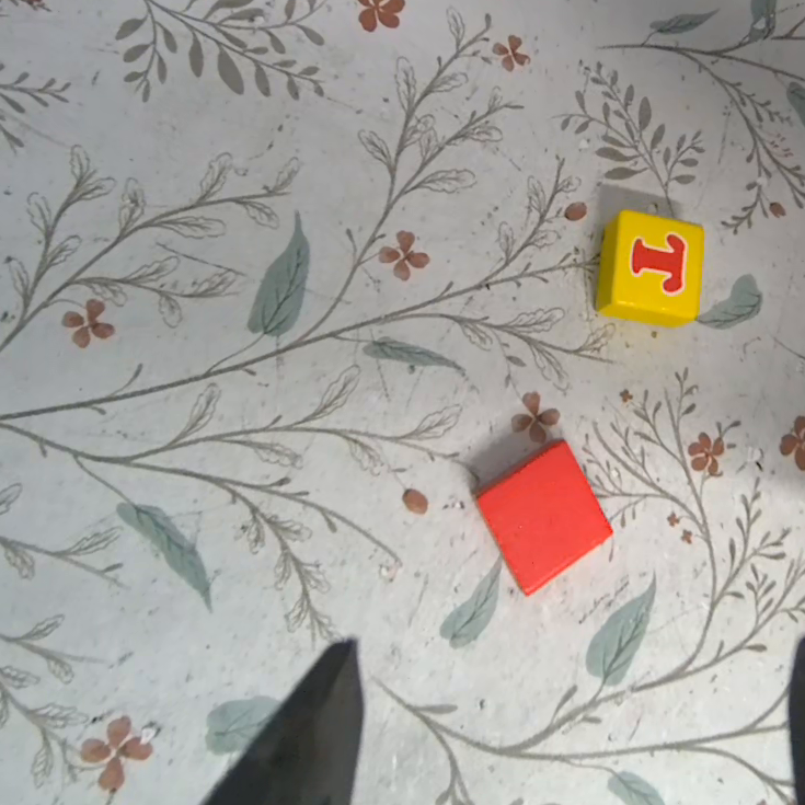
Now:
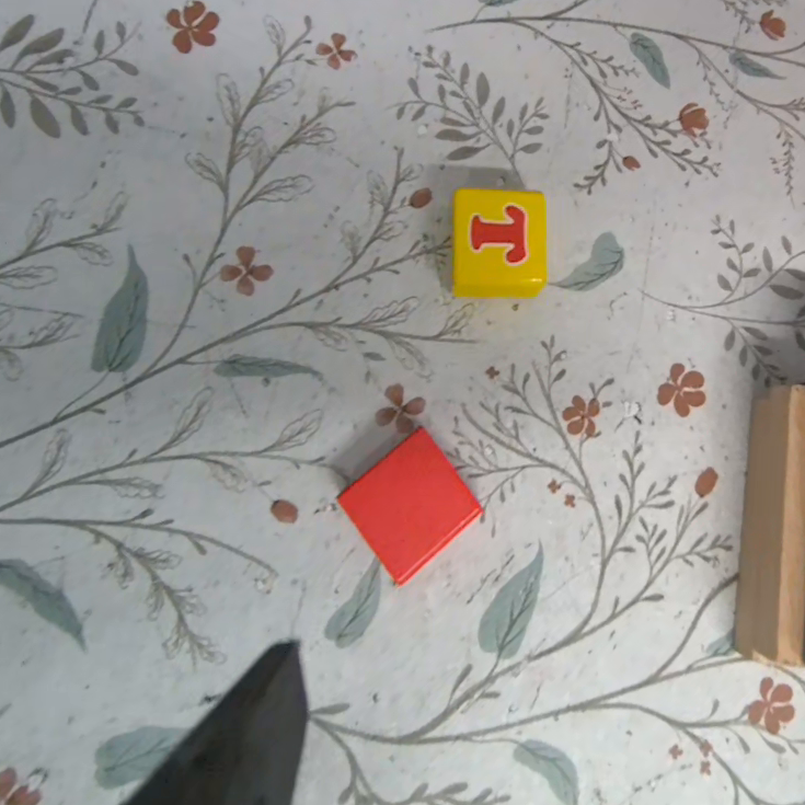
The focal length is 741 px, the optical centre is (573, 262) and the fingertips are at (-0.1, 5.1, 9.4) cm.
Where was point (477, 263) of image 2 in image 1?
[635, 286]
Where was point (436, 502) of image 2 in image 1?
[570, 517]
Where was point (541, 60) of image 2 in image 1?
[702, 94]
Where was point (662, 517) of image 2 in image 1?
[772, 568]
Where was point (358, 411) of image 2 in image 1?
[495, 413]
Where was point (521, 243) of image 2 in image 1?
[679, 274]
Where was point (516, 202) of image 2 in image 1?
[678, 232]
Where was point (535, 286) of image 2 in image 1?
[683, 318]
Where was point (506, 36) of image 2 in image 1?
[672, 65]
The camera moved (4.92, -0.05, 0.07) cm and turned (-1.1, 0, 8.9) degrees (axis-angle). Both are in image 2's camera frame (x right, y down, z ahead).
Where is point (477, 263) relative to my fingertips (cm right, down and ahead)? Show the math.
Match in image 1: (635, 286)
Lens distortion: small
With the camera's turn undone = (635, 286) rotated by (1.1, 0, -8.9) degrees = (637, 262)
Parallax in x = 637 − 477 = 160 px
Pixels from centre = 637 − 573 = 64 px
Depth = (focal length × move right − pixels from centre × move ahead) / parallax = (741 × 4.92 − 64 × 0.07) / 160 = (3645.72 − 4.48) / 160 = 3641.24 / 160 = 22.8 cm
Right of the camera = (x − centre x) × depth / focal length = (477 − 573) × 22.8 / 741 = -3.0 cm
Down from the camera = (y − centre y) × depth / focal length = (263 − 262) × 22.8 / 741 = 0.0 cm
Offset = (right, down, depth) − fingertips = (-3.0, 0.0, 22.8) − (-0.1, 5.1, 9.4) = (-2.9, -5.1, 13.4) cm
Between the fingers? no
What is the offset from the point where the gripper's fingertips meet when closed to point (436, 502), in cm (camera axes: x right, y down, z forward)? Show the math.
Match in image 1: (570, 517)
Lens distortion: small
With the camera's turn undone = (570, 517) rotated by (1.1, 0, -8.9) degrees = (608, 499)
Parallax in x = 608 − 436 = 172 px
Pixels from centre = 608 − 573 = 35 px
Depth = (focal length × move right − pixels from centre × move ahead) / parallax = (741 × 4.92 − 35 × 0.07) / 172 = (3645.72 − 2.45) / 172 = 3643.27 / 172 = 21.2 cm
Right of the camera ≈ -3.9 cm
Down from the camera ≈ 6.4 cm
Offset = (right, down, depth) − fingertips = (-3.9, 6.4, 21.2) − (-0.1, 5.1, 9.4) = (-3.8, 1.3, 11.8) cm
Between the fingers? no
